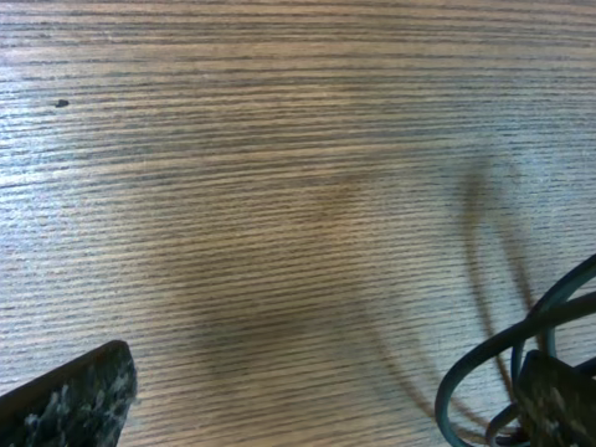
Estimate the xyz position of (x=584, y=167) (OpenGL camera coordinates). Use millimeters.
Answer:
(105, 21, -138)

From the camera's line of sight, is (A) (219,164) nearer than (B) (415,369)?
Yes

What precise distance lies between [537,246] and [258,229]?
4.02 inches

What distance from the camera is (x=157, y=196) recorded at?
117 millimetres

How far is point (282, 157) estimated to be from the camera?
120 mm

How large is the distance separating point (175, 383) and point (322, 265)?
5.9cm

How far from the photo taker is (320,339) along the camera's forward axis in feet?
0.443

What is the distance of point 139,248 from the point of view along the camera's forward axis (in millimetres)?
120

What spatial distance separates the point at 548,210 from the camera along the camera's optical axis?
13.9cm

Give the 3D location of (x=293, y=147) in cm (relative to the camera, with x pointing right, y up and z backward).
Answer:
(-0.1, 2.3, -12.0)

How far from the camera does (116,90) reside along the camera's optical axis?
0.361 ft

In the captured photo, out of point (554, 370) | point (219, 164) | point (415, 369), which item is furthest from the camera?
point (415, 369)

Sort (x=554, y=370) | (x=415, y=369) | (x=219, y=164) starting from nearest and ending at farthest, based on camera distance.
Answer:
1. (x=554, y=370)
2. (x=219, y=164)
3. (x=415, y=369)

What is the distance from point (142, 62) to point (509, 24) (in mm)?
111

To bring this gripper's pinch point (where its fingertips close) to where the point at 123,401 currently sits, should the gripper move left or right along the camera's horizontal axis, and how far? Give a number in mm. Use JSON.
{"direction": "left", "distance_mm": 47}

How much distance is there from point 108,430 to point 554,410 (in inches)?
3.69

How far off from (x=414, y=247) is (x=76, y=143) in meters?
0.104

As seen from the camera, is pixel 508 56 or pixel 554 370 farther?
pixel 508 56

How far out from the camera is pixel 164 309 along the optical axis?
0.408 feet

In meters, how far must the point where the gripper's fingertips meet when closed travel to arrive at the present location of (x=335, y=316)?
0.040

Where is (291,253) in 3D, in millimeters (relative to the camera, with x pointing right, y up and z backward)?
(-2, -10, -127)

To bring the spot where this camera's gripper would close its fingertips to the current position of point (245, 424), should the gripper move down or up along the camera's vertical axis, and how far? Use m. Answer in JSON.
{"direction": "down", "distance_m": 0.034}

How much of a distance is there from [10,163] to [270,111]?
0.069 m

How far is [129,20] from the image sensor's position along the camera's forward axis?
4.21 inches

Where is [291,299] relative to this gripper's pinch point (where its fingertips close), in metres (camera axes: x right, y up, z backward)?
(-0.009, 0.009, -0.036)

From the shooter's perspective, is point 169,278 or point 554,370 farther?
point 169,278

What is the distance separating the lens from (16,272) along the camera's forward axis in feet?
0.380
